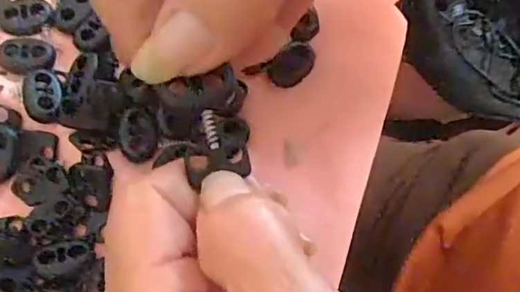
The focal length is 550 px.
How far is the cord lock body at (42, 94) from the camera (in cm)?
20.9
